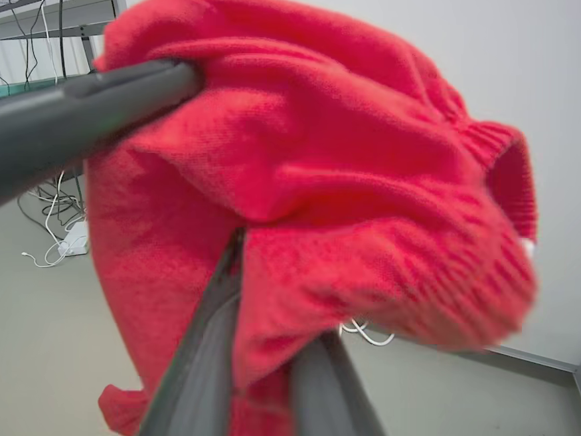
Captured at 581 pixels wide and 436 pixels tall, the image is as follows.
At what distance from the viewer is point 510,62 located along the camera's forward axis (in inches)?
18.19

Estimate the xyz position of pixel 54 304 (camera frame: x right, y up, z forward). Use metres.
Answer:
(-0.671, -0.245, 0.858)

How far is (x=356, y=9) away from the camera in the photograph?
0.50 meters

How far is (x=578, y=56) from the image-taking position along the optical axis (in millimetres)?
431

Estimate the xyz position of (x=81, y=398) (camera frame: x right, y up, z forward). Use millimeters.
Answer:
(-430, -372, 621)

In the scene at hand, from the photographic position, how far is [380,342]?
0.77m

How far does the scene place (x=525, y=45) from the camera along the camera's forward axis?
447 mm

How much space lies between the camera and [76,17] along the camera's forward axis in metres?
0.94

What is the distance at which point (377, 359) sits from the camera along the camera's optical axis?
72.4 cm

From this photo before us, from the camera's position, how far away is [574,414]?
2.019ft

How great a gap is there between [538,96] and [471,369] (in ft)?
1.79

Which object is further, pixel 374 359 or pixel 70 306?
pixel 70 306

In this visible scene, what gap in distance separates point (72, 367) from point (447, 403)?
79.8 cm

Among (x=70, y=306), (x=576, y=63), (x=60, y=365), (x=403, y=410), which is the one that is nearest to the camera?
(x=576, y=63)

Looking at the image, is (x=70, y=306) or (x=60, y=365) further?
(x=70, y=306)

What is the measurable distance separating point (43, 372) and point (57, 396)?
0.09m

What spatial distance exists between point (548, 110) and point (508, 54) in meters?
0.10

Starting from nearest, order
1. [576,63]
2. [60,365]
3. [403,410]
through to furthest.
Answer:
1. [576,63]
2. [403,410]
3. [60,365]

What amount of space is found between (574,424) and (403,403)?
306mm

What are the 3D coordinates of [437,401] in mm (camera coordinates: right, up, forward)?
(285, -356, 641)

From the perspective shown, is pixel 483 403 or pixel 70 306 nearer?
pixel 483 403

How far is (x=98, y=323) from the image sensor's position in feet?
2.63

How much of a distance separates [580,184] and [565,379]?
444 millimetres
